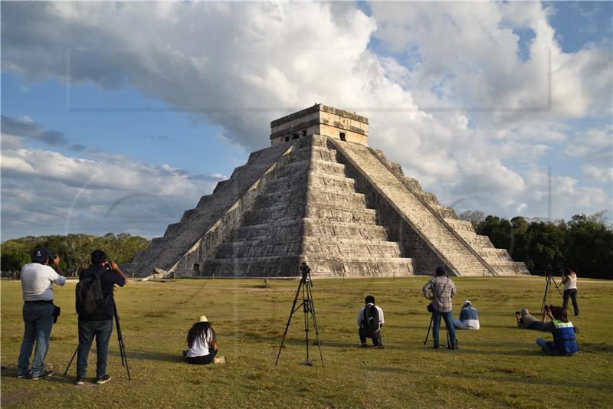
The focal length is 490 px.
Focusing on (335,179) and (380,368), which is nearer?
(380,368)

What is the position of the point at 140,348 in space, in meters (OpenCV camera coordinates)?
(-2.96, 2.58, 8.77)

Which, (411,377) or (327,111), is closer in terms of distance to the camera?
(411,377)

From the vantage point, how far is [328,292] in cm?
2108

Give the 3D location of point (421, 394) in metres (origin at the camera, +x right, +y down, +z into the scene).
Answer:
(1.43, 2.35, 6.08)

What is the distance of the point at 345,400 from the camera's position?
580 cm

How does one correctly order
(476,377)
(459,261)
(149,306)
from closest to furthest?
(476,377)
(149,306)
(459,261)

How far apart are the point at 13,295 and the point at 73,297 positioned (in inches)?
132

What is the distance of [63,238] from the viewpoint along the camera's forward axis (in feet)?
219

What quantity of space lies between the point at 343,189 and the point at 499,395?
32713 millimetres

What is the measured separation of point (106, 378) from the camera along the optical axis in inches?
260

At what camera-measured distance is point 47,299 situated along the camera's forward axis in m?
6.86

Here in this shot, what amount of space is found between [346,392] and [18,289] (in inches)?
951

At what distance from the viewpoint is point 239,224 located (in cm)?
3866

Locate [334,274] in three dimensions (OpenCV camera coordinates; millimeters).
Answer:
(1699, 4259, 29875)

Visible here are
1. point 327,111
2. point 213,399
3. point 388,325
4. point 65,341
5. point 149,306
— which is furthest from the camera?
point 327,111

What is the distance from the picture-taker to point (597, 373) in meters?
7.18

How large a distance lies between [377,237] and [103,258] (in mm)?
29461

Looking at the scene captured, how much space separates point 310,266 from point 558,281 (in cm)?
1557

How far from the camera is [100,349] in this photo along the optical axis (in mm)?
6582

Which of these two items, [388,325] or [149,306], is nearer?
[388,325]

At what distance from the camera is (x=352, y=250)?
3216cm

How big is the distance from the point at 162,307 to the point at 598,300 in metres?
15.2
